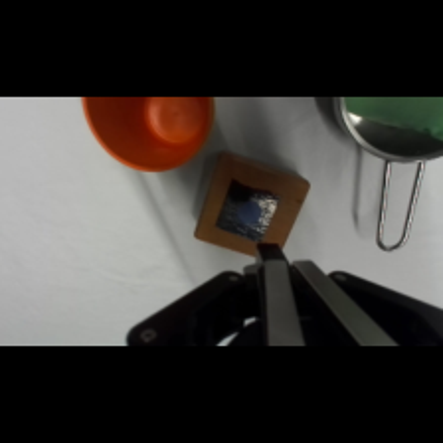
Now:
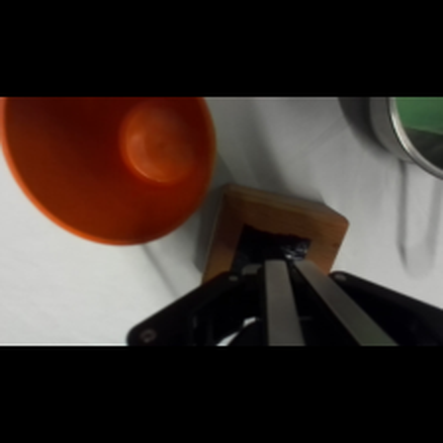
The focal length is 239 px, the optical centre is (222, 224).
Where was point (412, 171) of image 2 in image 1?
[366, 154]
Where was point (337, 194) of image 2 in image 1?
[307, 167]
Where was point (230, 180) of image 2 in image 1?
[225, 148]
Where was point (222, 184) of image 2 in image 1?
[219, 151]
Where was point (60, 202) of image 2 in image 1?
[109, 139]
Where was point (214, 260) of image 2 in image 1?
[208, 205]
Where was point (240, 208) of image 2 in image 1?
[230, 166]
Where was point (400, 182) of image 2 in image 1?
[356, 162]
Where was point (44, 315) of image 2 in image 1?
[68, 247]
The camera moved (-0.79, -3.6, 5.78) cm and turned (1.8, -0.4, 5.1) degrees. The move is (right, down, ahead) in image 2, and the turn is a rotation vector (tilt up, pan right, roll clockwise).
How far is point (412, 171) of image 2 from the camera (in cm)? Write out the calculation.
Same point in image 1: (366, 154)
Lens distortion: small
Without the rotation = (366, 154) rotated by (-1.8, 0.4, -5.1) degrees = (360, 149)
Parallax in x = 360 - 412 = -52 px
Pixels from centre = 360 - 222 = 138 px
Depth = (focal length · move right - pixels from centre · move ahead) / parallax = (239 · (-0.79) - 138 · 5.78) / (-52) = (-188.81 - 797.64) / (-52) = -986.45 / (-52) = 19.0 cm
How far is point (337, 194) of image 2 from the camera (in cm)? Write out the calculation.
Same point in image 1: (307, 167)
Lens distortion: small
Without the rotation = (307, 167) rotated by (-1.8, 0.4, -5.1) degrees = (303, 167)
Parallax in x = 303 - 337 = -34 px
Pixels from centre = 303 - 222 = 81 px
Depth = (focal length · move right - pixels from centre · move ahead) / parallax = (239 · (-0.79) - 81 · 5.78) / (-34) = (-188.81 - 468.18) / (-34) = -656.99 / (-34) = 19.3 cm
